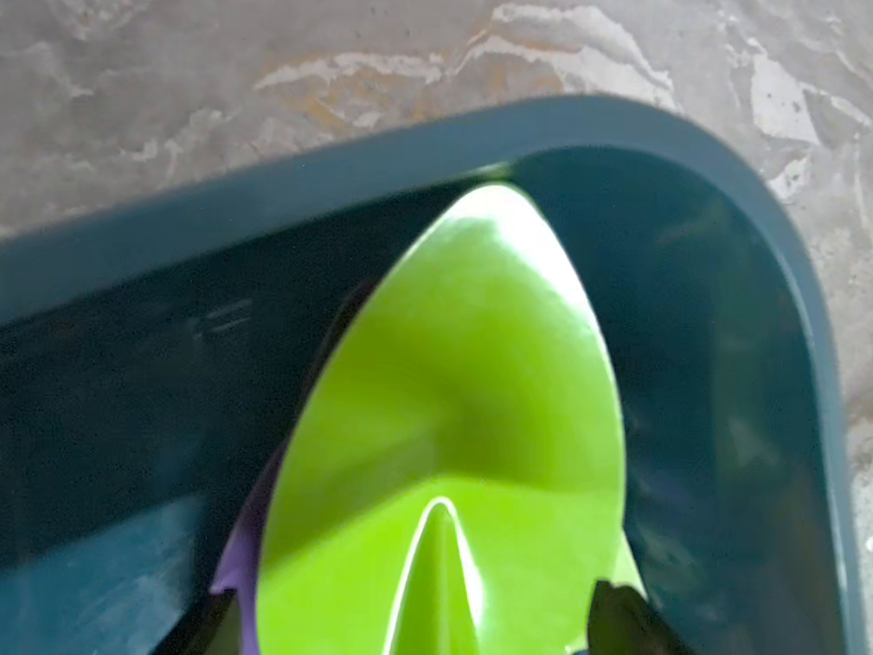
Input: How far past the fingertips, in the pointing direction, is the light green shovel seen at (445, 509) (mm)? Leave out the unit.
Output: 17
